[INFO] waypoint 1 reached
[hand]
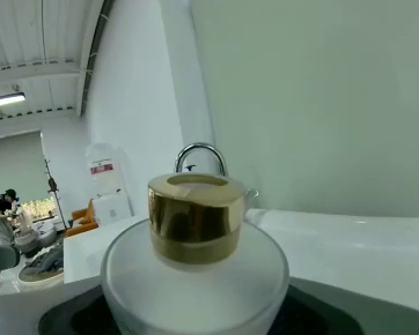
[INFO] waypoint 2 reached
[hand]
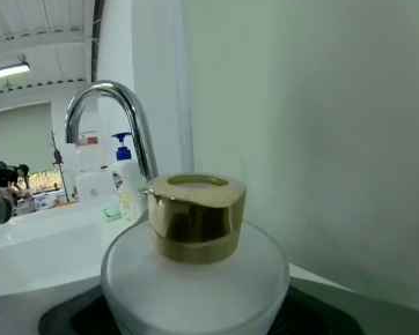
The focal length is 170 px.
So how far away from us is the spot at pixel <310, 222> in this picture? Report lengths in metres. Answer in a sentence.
I'd estimate 0.247m.
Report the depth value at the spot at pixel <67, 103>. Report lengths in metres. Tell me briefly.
Estimated at 3.112m.
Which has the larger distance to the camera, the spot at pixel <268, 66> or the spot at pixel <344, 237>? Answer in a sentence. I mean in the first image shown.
The spot at pixel <268, 66> is deeper.
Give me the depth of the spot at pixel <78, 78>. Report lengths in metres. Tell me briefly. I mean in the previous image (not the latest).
Maybe 2.432m.
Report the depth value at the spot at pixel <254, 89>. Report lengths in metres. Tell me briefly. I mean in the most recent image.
Roughly 0.319m from the viewpoint.
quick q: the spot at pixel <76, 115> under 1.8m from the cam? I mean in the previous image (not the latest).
No.
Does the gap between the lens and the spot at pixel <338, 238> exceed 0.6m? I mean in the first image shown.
No.
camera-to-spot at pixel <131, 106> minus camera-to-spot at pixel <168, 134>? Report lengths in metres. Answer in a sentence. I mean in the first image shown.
The spot at pixel <131, 106> is farther by 0.323m.
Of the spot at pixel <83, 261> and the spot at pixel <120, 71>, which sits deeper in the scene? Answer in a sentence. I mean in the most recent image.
The spot at pixel <120, 71> is more distant.
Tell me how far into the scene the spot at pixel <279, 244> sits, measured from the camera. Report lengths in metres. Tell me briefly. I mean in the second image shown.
About 0.292m from the camera.
